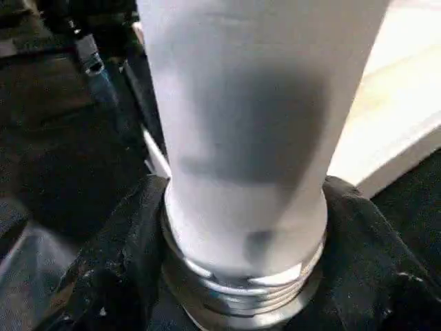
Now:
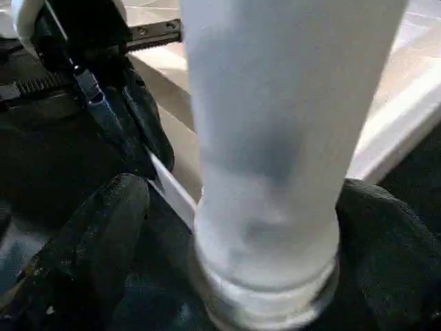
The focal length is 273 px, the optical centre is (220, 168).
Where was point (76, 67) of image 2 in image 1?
[76, 31]
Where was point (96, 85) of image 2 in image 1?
[95, 54]
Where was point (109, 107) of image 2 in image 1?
[107, 80]
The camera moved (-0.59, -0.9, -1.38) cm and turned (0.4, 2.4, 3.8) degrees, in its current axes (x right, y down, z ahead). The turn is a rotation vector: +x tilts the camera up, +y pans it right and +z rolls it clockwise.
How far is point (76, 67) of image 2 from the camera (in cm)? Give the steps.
Match in image 1: (76, 31)
Lens distortion: small
Without the rotation = (76, 31) rotated by (-0.4, -2.4, -3.8) degrees = (53, 41)
Shift in y = 41 - 67 = -26 px
Pixels from centre = 41 - 168 = -127 px
Depth = (focal length × move down - pixels from centre × move ahead) / shift = (273 × (-0.9) - (-127) × (-1.38)) / (-26) = (-245.7 - 175.26) / (-26) = -420.96 / (-26) = 16.2 cm
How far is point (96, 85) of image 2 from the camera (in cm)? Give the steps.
Match in image 1: (95, 54)
Lens distortion: small
Without the rotation = (95, 54) rotated by (-0.4, -2.4, -3.8) degrees = (74, 63)
Shift in x = 74 - 96 = -22 px
Pixels from centre = 74 - 220 = -146 px
Depth = (focal length × move right - pixels from centre × move ahead) / shift = (273 × (-0.59) - (-146) × (-1.38)) / (-22) = (-161.07 - 201.48) / (-22) = -362.55 / (-22) = 16.5 cm
